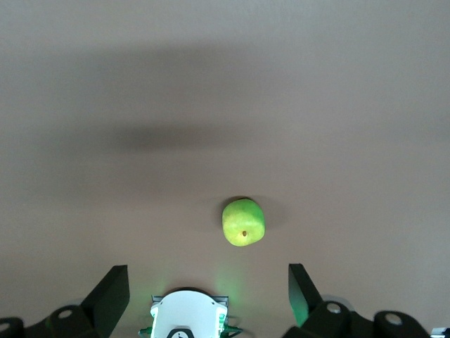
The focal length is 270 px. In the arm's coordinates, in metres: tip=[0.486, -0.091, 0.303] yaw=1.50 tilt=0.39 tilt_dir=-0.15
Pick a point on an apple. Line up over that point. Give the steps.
Apple: pixel (242, 217)
Where the gripper would land: (224, 114)
Error right in the picture ≈ 0.032 m
Error up in the picture ≈ -0.163 m
Picture right, in the arm's axes = (cos(yaw), sin(yaw)) = (cos(1.50), sin(1.50)) = (0.071, 0.997)
Picture up, in the arm's axes = (-sin(yaw), cos(yaw)) = (-0.997, 0.071)
Move = error right × picture right + error up × picture up = 0.032 × (0.071, 0.997) + (-0.163) × (-0.997, 0.071) = (0.165, 0.020) m
Target = tip + move = (0.486, -0.091) + (0.165, 0.020) = (0.651, -0.071) m
Distance to move = √(0.165² + 0.020²) = 0.166 m
Lined up to begin with (within 0.02 m)? 0.166 ≥ 0.02, so no
